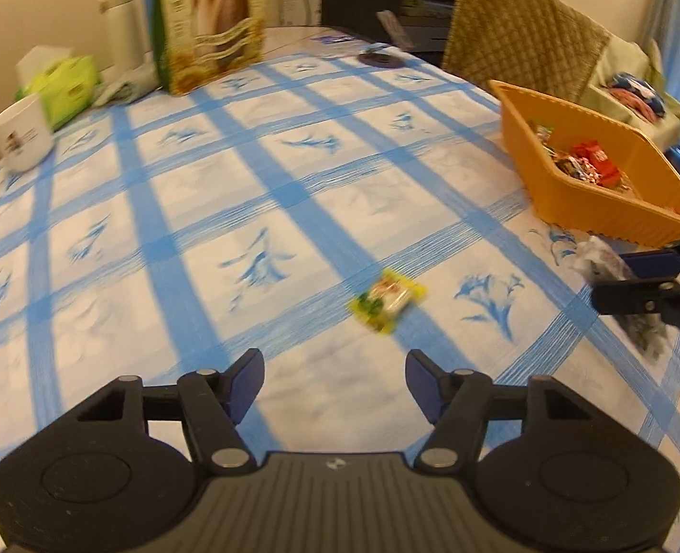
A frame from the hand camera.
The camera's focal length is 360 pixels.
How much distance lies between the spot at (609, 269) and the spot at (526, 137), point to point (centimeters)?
About 16 centimeters apart.

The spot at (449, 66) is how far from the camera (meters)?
Approximately 0.86 meters.

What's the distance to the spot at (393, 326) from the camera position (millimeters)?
Depth: 215 millimeters.

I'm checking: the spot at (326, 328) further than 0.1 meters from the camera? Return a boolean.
True

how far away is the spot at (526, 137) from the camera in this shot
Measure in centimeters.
The depth is 26 centimeters.

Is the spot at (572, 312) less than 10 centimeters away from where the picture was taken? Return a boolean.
False

